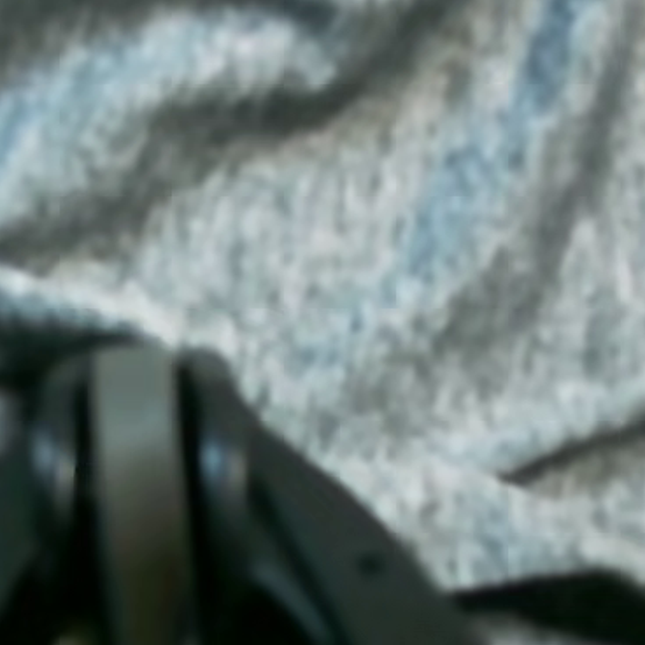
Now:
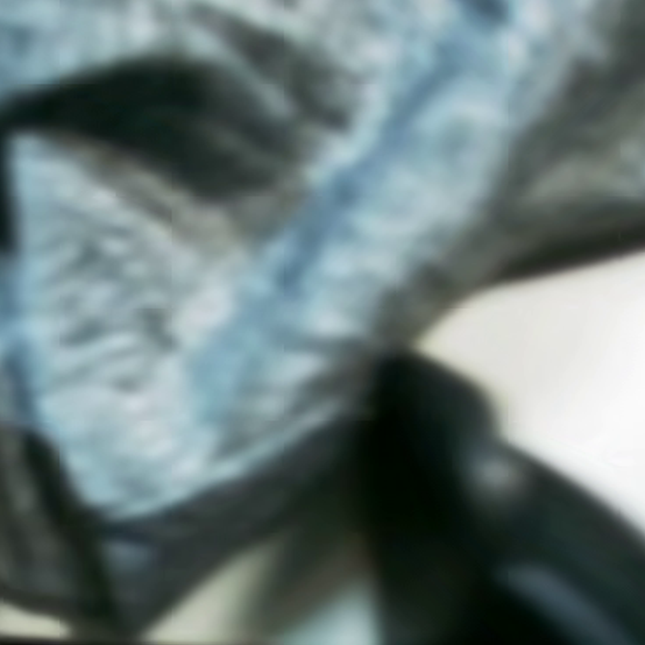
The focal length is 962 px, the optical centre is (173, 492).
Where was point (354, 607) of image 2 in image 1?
out of view
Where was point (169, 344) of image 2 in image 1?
out of view
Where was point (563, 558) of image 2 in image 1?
on the gripper
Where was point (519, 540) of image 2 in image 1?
on the gripper
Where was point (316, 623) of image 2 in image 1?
out of view
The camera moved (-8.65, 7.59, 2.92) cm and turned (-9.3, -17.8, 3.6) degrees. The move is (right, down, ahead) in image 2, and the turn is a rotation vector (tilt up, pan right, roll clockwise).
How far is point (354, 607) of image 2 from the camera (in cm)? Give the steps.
Same point in image 1: out of view, so can't triangulate
Depth by eye ≈ 10.6 cm
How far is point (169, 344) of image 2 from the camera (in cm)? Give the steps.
Same point in image 1: out of view, so can't triangulate
Depth by eye ≈ 10.0 cm
